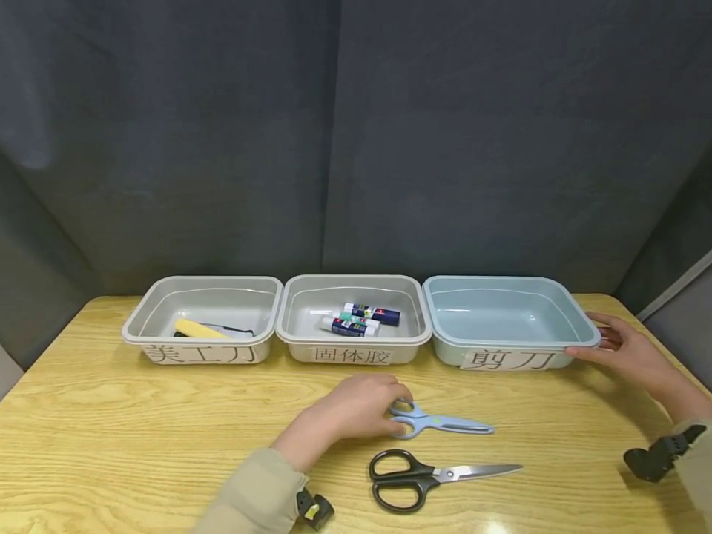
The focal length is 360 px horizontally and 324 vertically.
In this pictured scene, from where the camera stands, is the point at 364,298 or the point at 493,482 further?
the point at 364,298

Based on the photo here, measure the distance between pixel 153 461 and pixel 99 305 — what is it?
0.391 meters

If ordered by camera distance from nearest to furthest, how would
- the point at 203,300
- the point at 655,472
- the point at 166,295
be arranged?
the point at 655,472 < the point at 166,295 < the point at 203,300

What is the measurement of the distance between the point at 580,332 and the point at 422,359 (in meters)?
0.223

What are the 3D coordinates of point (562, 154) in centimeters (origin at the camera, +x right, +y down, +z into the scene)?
(27.1, -16.5, 50.2)

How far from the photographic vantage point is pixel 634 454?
0.409 m

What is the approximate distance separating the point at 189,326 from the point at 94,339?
18.7cm

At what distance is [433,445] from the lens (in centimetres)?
44.9

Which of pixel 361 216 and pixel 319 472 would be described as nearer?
pixel 319 472

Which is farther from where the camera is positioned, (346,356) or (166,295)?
(166,295)

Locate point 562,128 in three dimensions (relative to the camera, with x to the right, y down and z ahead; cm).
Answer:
(25.7, -19.2, 47.5)

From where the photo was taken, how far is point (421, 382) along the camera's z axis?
52.8cm

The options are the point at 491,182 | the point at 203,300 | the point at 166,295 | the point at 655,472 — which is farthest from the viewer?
the point at 203,300

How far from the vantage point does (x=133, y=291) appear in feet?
2.274

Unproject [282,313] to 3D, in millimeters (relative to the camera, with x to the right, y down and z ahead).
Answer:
(-111, 78, 536)

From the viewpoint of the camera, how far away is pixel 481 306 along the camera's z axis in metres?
0.614

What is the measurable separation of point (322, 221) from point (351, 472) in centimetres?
37.9

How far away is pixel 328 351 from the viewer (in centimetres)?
52.4

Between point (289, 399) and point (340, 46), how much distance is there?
486 millimetres

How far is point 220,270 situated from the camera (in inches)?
24.84

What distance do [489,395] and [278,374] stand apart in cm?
30.0

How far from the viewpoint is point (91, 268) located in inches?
24.28

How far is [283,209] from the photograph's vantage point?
0.548 m
